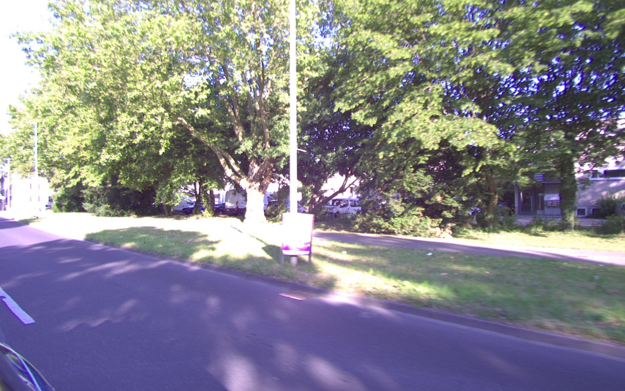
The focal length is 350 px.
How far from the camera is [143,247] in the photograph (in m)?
10.8

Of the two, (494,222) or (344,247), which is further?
(494,222)

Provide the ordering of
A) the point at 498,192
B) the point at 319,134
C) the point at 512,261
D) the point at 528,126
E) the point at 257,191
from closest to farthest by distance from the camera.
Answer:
1. the point at 512,261
2. the point at 528,126
3. the point at 498,192
4. the point at 257,191
5. the point at 319,134

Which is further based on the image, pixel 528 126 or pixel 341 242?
pixel 528 126

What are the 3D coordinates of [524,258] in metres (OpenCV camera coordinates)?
(4.47, 1.30, 7.42)

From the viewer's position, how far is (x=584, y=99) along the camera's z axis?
1336 cm

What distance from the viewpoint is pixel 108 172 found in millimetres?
29980

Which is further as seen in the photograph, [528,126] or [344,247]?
[528,126]

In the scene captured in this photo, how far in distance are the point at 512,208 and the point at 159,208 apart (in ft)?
121

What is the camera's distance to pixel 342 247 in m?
9.40

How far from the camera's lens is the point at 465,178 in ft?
46.8

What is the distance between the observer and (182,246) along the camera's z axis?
33.3 ft

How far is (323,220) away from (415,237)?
10.5m

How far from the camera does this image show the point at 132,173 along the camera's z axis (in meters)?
32.5

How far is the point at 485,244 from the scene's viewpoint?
34.7ft

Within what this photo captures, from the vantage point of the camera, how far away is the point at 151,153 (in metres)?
27.7

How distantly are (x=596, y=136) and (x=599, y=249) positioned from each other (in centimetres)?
859

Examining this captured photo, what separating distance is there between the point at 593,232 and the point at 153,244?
53.7 ft

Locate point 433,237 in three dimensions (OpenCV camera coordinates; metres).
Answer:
(4.39, 1.48, 12.72)

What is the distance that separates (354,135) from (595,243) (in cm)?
1378

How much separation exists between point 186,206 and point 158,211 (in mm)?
3032

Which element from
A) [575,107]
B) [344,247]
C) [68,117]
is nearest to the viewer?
[344,247]

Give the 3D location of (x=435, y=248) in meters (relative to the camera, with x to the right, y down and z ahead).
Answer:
(3.22, 1.36, 9.19)
